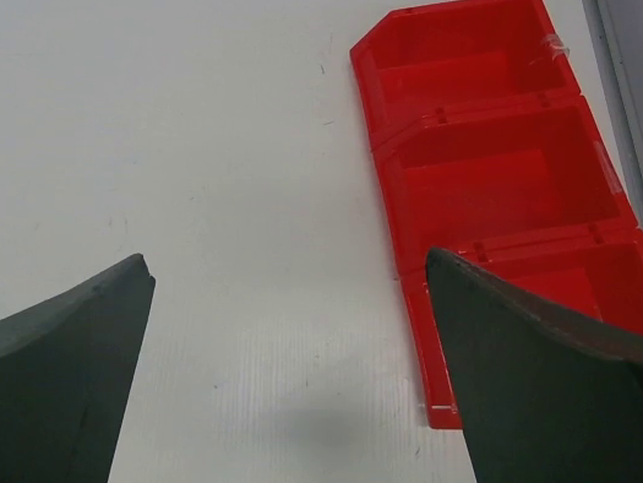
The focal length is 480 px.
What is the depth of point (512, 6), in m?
0.457
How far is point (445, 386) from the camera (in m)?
0.359
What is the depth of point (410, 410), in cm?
39.3
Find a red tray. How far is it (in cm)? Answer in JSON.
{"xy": [477, 52], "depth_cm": 50.3}
